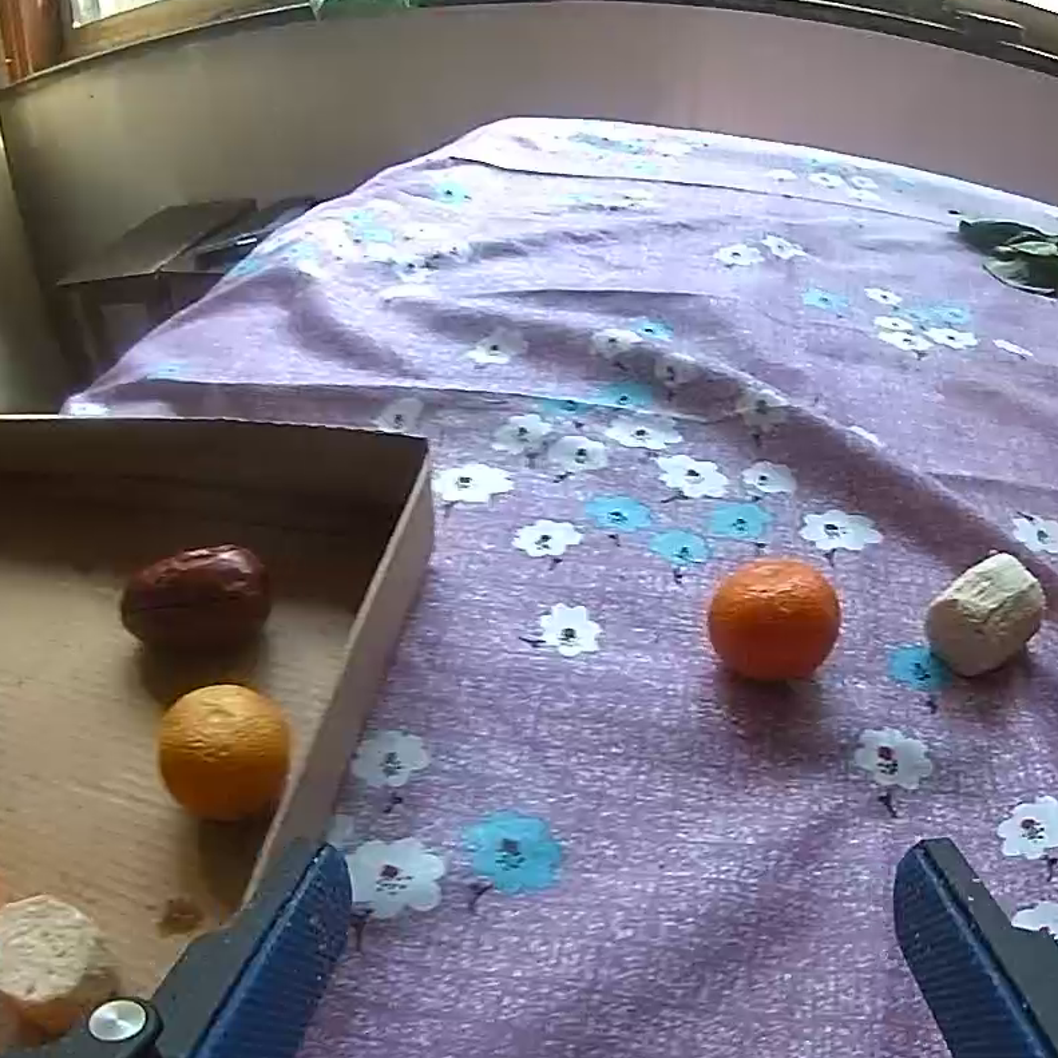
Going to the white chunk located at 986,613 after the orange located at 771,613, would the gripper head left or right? right
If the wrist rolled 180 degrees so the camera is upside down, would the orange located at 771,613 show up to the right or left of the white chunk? right
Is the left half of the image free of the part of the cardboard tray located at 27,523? no
